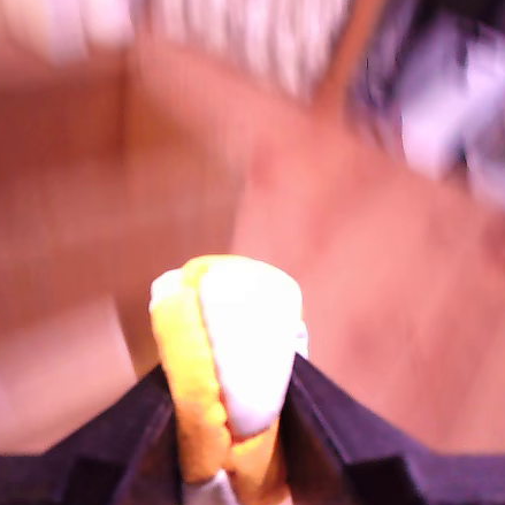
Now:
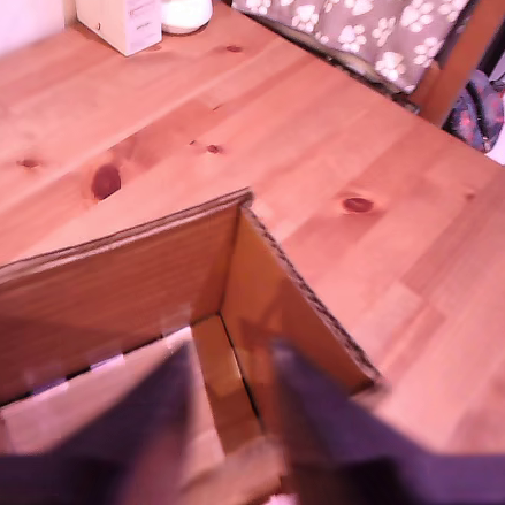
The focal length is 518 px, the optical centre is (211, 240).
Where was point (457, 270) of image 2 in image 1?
[347, 207]
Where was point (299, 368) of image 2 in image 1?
on the gripper
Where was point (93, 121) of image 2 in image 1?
hidden
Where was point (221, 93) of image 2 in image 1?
hidden
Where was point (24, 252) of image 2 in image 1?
out of view
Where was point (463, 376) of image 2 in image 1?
[351, 284]
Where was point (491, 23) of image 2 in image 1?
[371, 16]
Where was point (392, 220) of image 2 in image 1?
[291, 169]
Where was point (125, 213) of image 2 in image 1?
hidden
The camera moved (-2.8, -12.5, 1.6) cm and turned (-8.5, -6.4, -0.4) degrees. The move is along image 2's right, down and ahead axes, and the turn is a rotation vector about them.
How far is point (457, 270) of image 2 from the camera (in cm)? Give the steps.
Match in image 1: (347, 207)
Lens distortion: small
Without the rotation = (347, 207) rotated by (8.5, 6.4, 0.4) degrees = (415, 127)
Disparity in y = 127 − 270 = -143 px
Pixels from centre = 127 − 240 = -113 px
Depth = (focal length × move down − pixels from centre × move ahead) ÷ disparity = (518 × (-12.5) − (-113) × 1.6) ÷ (-143) = (-6475 − (-180.8)) ÷ (-143) = -6294.2 ÷ (-143) = 44.0 cm
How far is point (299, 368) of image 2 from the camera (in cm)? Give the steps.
Match in image 1: it moves with the camera, so can't triangulate
Depth by eye ≈ 10.9 cm
